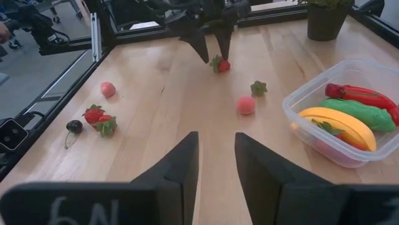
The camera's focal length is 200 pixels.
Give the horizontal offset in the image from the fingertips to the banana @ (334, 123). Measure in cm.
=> right by 16.6 centimeters
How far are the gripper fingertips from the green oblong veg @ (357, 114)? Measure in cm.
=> approximately 26.0 centimeters
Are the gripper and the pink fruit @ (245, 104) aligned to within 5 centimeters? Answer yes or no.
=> no
